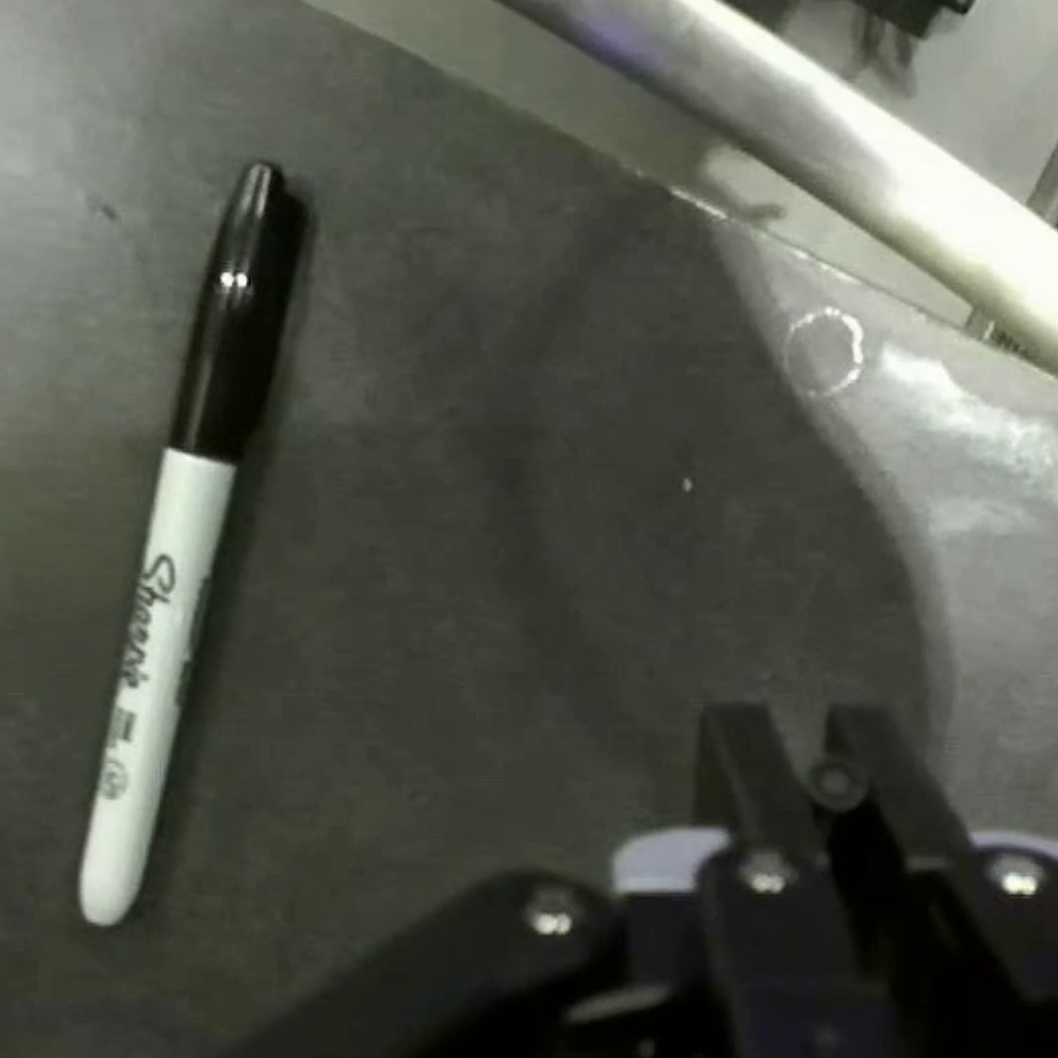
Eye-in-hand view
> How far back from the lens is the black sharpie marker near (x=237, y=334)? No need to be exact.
approximately 10in
